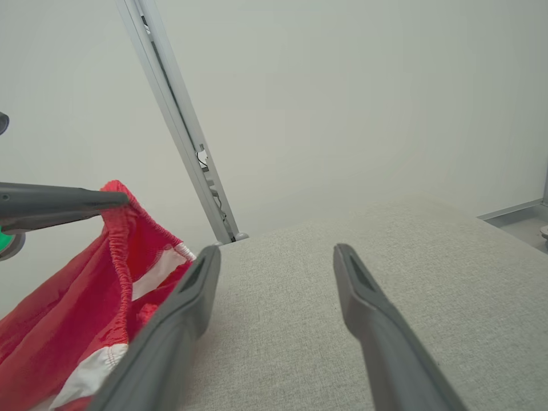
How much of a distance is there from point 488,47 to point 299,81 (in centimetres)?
48.2

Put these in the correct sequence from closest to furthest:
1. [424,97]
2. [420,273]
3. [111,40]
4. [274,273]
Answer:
1. [420,273]
2. [274,273]
3. [111,40]
4. [424,97]

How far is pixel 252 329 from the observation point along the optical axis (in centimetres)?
27.7

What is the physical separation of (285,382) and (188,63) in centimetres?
65.0

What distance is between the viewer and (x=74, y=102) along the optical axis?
62.6 cm

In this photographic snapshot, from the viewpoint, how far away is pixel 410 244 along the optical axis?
33.5 centimetres

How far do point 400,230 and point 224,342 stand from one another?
0.826 feet

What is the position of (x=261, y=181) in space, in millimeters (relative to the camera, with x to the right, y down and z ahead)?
(-34, -63, 753)

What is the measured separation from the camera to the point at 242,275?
1.202 ft

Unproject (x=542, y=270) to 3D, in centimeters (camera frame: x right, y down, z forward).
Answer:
(24.3, 5.9, 24.9)

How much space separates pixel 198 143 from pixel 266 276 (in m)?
0.46

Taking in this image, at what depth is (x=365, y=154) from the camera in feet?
2.47

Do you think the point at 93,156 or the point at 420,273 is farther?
the point at 93,156

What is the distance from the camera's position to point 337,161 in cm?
75.3

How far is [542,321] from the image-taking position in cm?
20.7

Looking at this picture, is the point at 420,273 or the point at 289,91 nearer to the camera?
the point at 420,273

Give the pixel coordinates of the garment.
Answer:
[79,319]

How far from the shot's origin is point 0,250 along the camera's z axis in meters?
0.20
